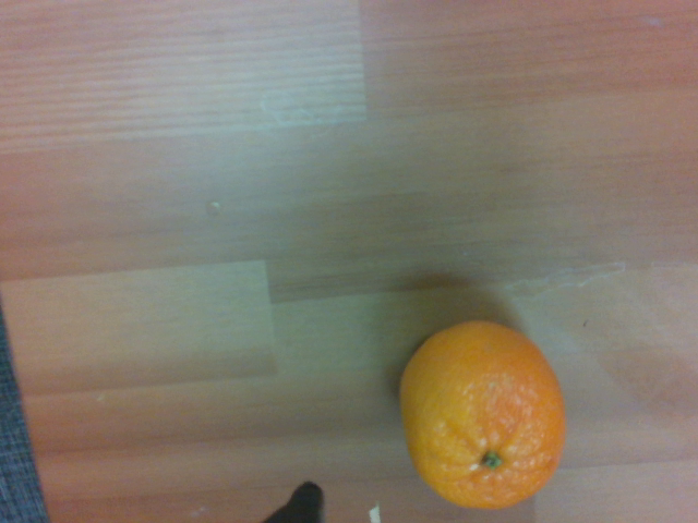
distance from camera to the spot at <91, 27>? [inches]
Depth: 7.6 inches.
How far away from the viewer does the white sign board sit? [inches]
The camera can't see the white sign board from here.
